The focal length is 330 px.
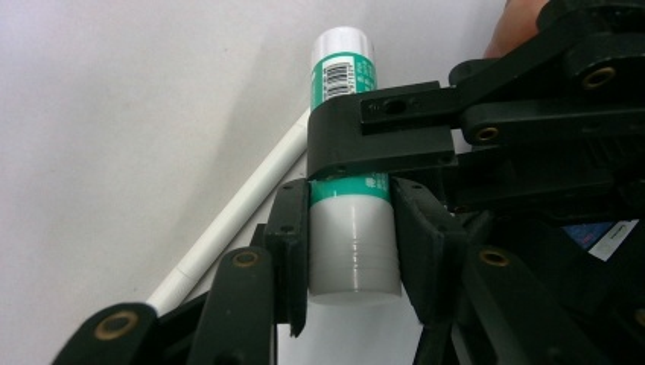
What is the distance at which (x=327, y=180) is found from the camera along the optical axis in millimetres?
84

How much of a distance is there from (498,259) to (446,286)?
0.011m

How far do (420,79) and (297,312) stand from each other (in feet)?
0.566

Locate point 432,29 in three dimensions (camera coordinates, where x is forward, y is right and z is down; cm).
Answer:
(20.9, 7.0, -9.8)

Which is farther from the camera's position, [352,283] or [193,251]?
[193,251]

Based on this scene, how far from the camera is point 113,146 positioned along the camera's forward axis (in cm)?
16.5

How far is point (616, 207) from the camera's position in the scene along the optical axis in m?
0.114

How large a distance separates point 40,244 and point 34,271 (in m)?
0.012

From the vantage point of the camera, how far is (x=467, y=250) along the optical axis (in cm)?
6.4

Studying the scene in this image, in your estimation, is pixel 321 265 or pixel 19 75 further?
pixel 19 75

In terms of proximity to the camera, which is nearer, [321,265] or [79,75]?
[321,265]

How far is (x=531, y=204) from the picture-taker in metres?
0.117

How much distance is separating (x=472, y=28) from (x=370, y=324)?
0.195m

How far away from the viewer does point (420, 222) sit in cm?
7.0

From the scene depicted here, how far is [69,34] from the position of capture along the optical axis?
0.171 metres

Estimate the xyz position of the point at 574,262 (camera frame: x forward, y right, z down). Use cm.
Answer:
(19.4, 15.0, 4.7)

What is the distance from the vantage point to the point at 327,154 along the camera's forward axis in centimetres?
7.9

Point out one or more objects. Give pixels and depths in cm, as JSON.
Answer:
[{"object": "glue stick", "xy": [353, 244], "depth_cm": 7.5}, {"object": "white pen", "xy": [244, 206], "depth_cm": 16.2}]
